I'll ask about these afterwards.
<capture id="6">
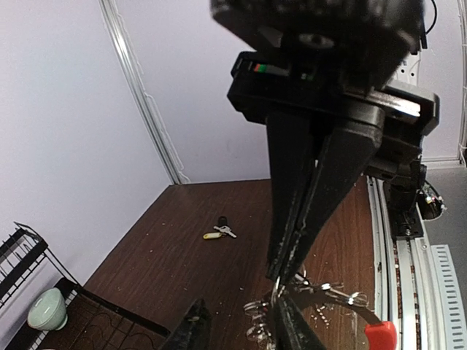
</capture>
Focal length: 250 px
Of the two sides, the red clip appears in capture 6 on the right.
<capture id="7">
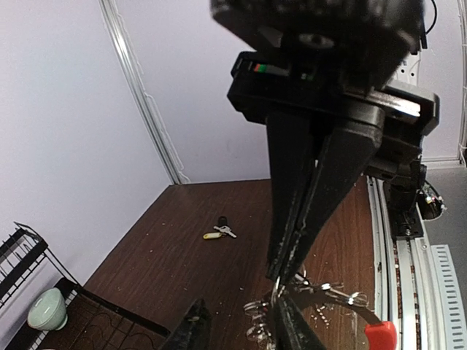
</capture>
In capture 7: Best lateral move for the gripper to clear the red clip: left.
